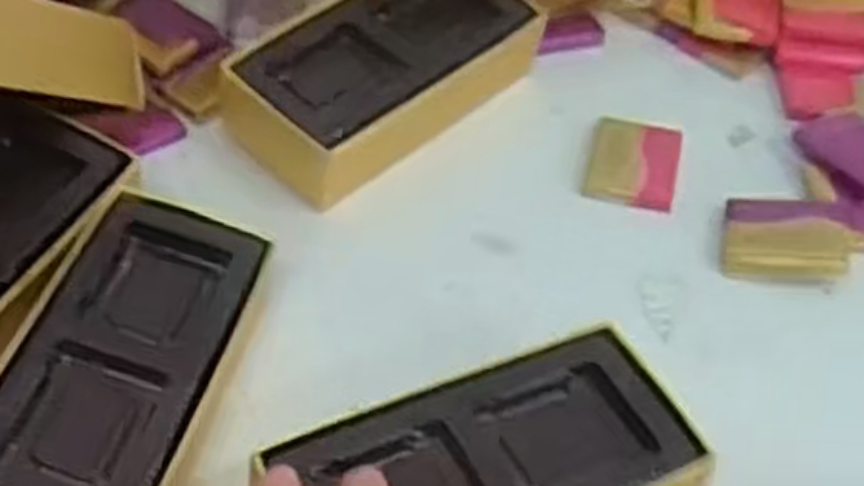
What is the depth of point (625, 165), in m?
0.426
